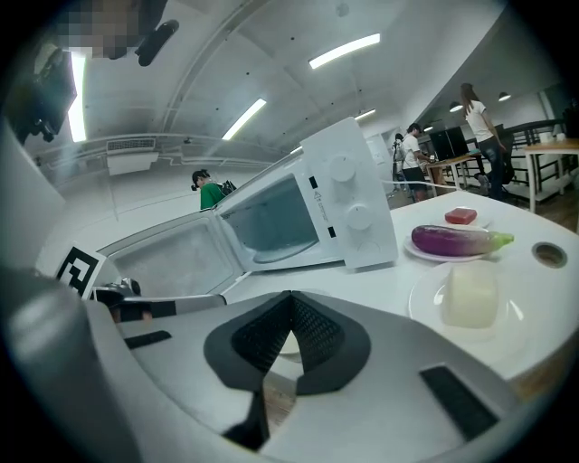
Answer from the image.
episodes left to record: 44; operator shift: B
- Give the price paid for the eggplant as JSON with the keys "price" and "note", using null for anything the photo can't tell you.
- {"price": null, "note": "The photo doesn't show what the eggplant cost."}
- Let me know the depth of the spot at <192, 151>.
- ~100.2 in
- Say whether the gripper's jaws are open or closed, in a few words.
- Closed, or nearly so
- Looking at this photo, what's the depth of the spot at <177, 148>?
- ~87.6 in
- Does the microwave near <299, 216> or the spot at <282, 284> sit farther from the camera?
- The microwave near <299, 216>
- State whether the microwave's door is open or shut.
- Open
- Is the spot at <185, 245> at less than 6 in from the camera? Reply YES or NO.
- NO
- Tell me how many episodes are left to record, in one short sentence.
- There are 44 episodes left to record.
